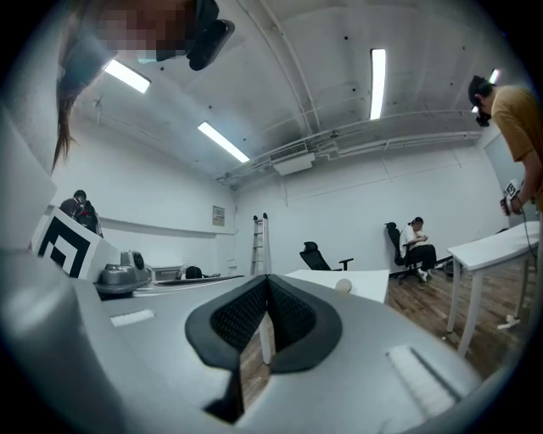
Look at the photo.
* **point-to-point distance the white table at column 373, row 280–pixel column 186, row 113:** 322 centimetres.
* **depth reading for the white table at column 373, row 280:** 56 centimetres.
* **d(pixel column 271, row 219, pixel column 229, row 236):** 135 centimetres.
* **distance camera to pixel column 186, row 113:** 170 centimetres.
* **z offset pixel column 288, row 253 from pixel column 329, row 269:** 111 centimetres.
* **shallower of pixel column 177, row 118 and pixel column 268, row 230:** Pixel column 177, row 118.
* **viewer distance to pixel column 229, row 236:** 359 centimetres.
